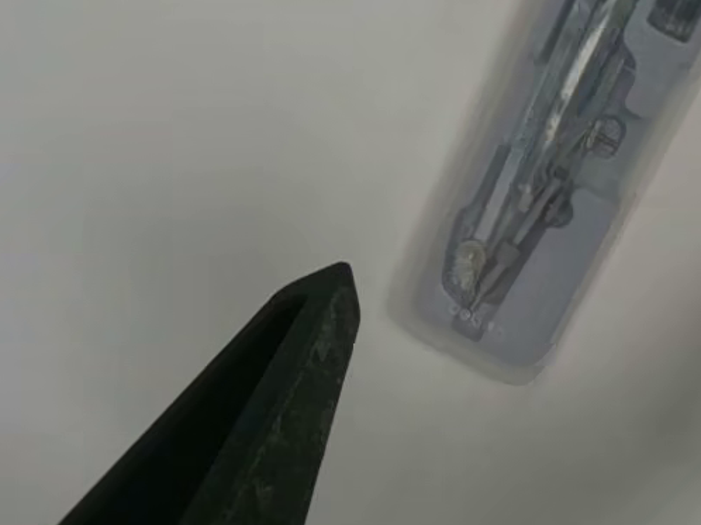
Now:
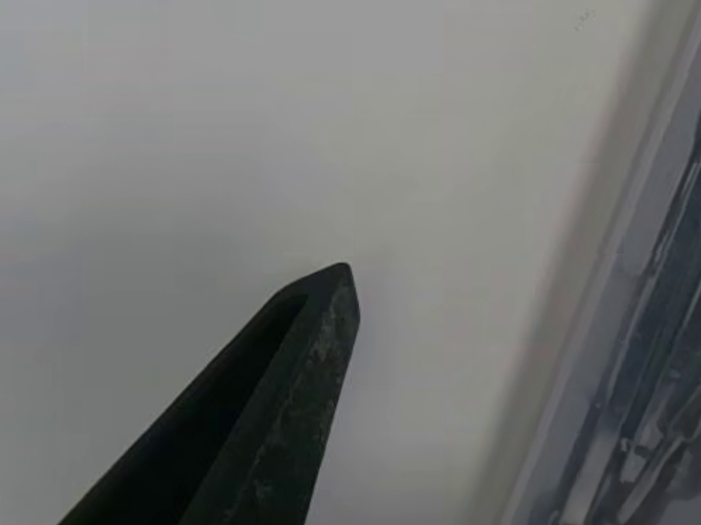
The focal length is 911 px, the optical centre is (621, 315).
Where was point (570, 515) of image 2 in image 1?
[480, 231]
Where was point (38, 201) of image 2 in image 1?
out of view
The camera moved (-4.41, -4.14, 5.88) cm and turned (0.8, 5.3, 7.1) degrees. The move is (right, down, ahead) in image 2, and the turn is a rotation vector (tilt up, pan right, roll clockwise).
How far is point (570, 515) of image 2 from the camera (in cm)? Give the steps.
Match in image 1: (480, 231)
Lens distortion: small
Corrected for the turn = (480, 231) rotated by (-0.8, -5.3, -7.1) degrees = (384, 266)
Parallax in y = 266 - 515 = -249 px
Pixels from centre = 266 - 315 = -49 px
Depth = (focal length * move down - pixels from centre * move ahead) / parallax = (911 * (-4.14) - (-49) * 5.88) / (-249) = (-3771.54 - (-288.12)) / (-249) = -3483.42 / (-249) = 14.0 cm
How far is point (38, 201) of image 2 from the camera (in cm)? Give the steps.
Match in image 1: out of view, so can't triangulate
Depth by eye ≈ 14.3 cm
